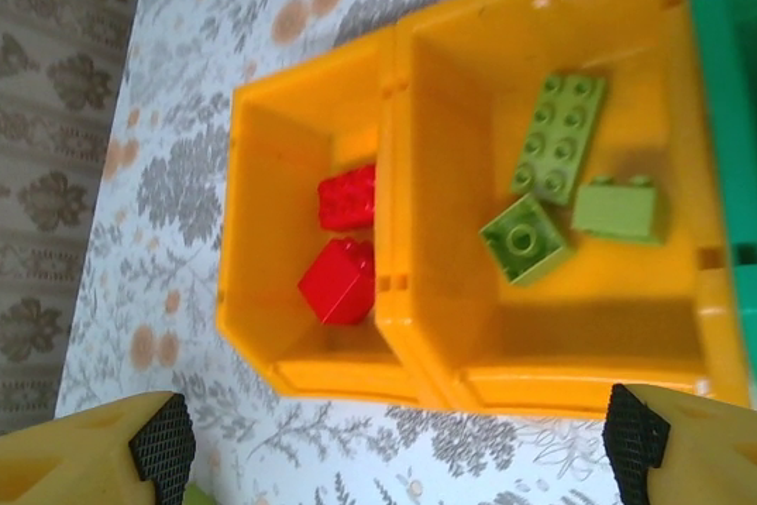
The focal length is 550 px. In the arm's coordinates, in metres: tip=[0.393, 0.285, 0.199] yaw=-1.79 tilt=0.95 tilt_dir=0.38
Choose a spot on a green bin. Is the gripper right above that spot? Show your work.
Green bin: at (726, 148)
Where the gripper would land: (660, 386)
Error right in the picture ≈ 0.047 m
Error up in the picture ≈ 0.069 m
Picture right, in the arm's axes = (cos(yaw), sin(yaw)) = (cos(-1.79), sin(-1.79)) = (-0.217, -0.976)
Picture up, in the arm's axes = (-sin(yaw), cos(yaw)) = (0.976, -0.217)
Move = error right × picture right + error up × picture up = 0.047 × (-0.217, -0.976) + 0.069 × (0.976, -0.217) = (0.057, -0.061) m
New position = tip + move = (0.393, 0.285) + (0.057, -0.061) = (0.450, 0.224) m
Distance to move = √(0.057² + (-0.061)²) = 0.083 m
Lined up (within 0.02 m)? 0.083 ≥ 0.02, so no
